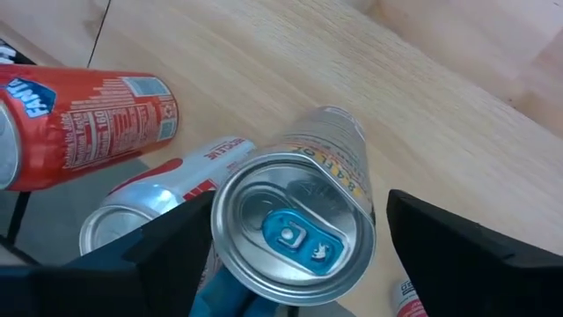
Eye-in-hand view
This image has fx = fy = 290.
To get my fingers lined up with the can at [295, 224], which way and how far do I move sideways? [centimetres]
Answer:
Left: 0.5 centimetres.
Find the distance between the can at [295, 224] and the camera. [centimetres]
Answer:
Approximately 9.7 centimetres.
